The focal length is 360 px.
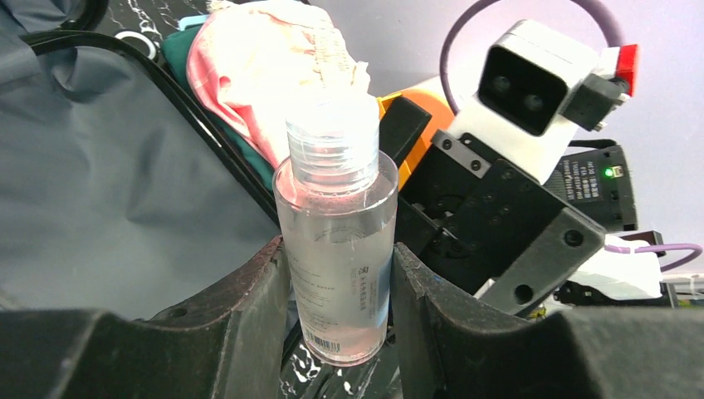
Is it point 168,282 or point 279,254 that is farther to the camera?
point 168,282

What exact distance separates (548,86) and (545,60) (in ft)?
0.037

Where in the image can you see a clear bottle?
(337, 208)

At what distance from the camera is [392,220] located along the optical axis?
0.117 m

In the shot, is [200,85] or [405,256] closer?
[405,256]

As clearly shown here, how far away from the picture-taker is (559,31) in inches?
24.21

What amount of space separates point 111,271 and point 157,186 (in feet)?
0.361

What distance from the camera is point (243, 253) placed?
486 mm

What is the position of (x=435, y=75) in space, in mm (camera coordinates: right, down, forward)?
(188, -266, 748)

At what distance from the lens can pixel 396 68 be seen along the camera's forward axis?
788 millimetres

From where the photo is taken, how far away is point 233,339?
7.1cm

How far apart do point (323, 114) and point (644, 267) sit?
0.450m

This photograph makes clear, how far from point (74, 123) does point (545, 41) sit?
17.65 inches

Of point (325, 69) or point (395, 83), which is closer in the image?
point (325, 69)

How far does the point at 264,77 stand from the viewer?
0.463 metres

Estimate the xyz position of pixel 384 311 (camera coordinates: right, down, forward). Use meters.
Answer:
(0.016, 0.044, 0.144)

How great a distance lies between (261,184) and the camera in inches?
17.88

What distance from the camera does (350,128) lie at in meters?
0.096
